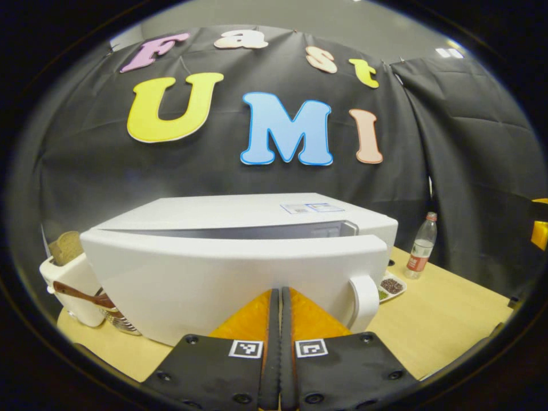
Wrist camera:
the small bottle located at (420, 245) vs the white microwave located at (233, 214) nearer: The white microwave.
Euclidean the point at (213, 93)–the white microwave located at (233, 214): 22 in.
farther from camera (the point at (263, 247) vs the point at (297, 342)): The point at (263, 247).
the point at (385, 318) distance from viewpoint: 11 in.
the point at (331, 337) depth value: 3 in.
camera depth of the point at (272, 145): 24 in.
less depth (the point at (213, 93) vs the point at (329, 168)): The point at (213, 93).
